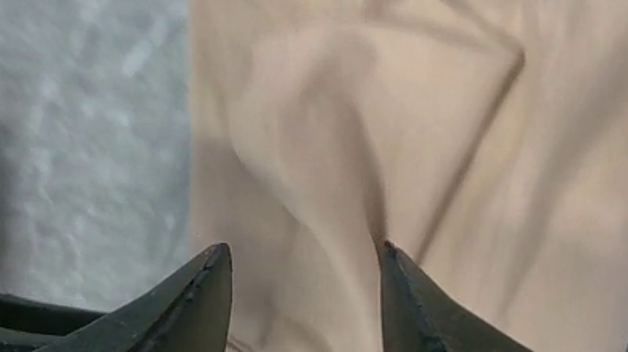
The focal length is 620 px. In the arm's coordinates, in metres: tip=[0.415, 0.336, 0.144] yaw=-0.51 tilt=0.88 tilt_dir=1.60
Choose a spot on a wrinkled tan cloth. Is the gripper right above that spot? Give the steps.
Wrinkled tan cloth: at (477, 77)
Going straight down, the gripper lands at: (476, 188)
Offset right in the picture ≈ 0.000 m
Offset up in the picture ≈ 0.046 m
Picture right, in the arm's axes = (cos(yaw), sin(yaw)) = (cos(-0.51), sin(-0.51)) = (0.873, -0.488)
Picture up, in the arm's axes = (-sin(yaw), cos(yaw)) = (0.488, 0.873)
Move = offset right × picture right + offset up × picture up = 0.000 × (0.873, -0.488) + 0.046 × (0.488, 0.873) = (0.022, 0.040) m
Target = tip + move = (0.415, 0.336) + (0.022, 0.040) = (0.437, 0.376) m
Length of the move = √(0.022² + 0.040²) = 0.046 m
Lined up (within 0.02 m)? 0.046 ≥ 0.02, so no
